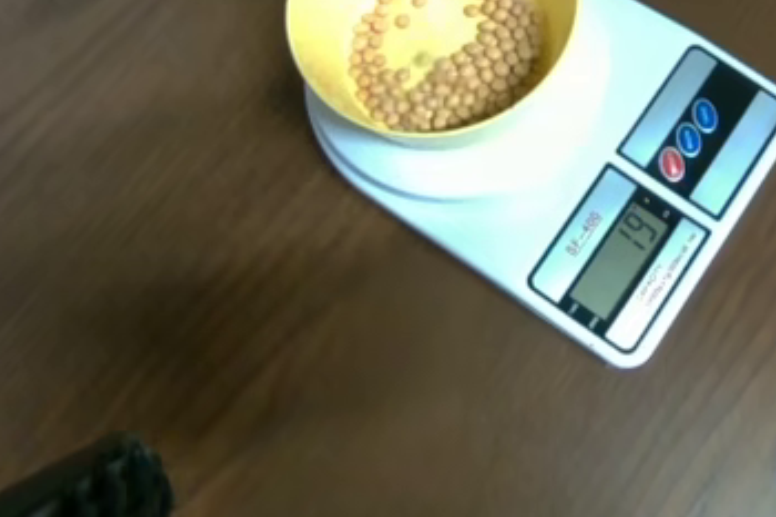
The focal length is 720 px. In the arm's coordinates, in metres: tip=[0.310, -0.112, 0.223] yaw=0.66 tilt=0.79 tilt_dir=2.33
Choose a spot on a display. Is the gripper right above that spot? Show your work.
Display: pixel (619, 260)
Going straight down, the gripper lands at: (534, 475)
Offset right in the image ≈ 0.039 m
Offset up in the image ≈ 0.090 m
Image right, in the arm's axes = (cos(yaw), sin(yaw)) = (cos(0.66), sin(0.66)) = (0.790, 0.613)
Image up, in the arm's axes = (-sin(yaw), cos(yaw)) = (-0.613, 0.790)
Move = offset right × image right + offset up × image up = 0.039 × (0.790, 0.613) + 0.090 × (-0.613, 0.790) = (-0.024, 0.095) m
Goal = tip + move = (0.310, -0.112) + (-0.024, 0.095) = (0.286, -0.017) m
Distance to move = √((-0.024)² + 0.095²) = 0.098 m
Lined up (within 0.02 m)? 0.098 ≥ 0.02, so no
